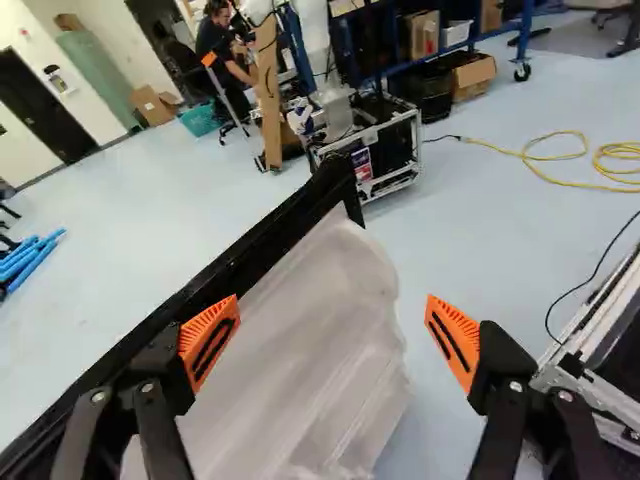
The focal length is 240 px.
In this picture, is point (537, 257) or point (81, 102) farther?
point (81, 102)

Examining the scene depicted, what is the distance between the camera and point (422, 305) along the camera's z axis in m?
0.946

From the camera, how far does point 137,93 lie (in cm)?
430.5

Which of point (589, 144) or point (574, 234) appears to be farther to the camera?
point (589, 144)

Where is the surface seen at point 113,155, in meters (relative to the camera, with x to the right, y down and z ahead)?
(-4.056, -1.783, 4.358)

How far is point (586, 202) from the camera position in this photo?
42.24 inches

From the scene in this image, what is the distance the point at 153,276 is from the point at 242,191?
90.5cm

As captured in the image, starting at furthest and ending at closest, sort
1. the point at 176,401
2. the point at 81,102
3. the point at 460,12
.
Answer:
the point at 81,102, the point at 460,12, the point at 176,401

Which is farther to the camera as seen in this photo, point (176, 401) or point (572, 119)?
point (572, 119)

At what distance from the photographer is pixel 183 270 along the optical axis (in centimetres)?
148.7

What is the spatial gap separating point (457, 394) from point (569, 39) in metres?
3.912

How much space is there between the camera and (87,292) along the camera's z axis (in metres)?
1.618

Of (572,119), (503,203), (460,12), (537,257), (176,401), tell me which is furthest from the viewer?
(460,12)

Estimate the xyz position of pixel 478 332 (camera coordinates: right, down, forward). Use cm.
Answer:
(8.1, 4.5, 13.0)

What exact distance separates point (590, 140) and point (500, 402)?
2032 millimetres

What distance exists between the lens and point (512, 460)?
0.078 m

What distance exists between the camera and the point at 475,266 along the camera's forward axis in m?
1.004

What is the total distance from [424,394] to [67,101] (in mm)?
6863

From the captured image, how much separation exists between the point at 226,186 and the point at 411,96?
69.38 inches

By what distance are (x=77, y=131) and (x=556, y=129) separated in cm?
723.1

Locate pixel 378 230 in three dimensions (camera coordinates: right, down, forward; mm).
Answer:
(261, -109, 1291)

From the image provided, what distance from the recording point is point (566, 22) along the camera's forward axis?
2823mm

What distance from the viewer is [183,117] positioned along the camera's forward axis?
3.224 meters
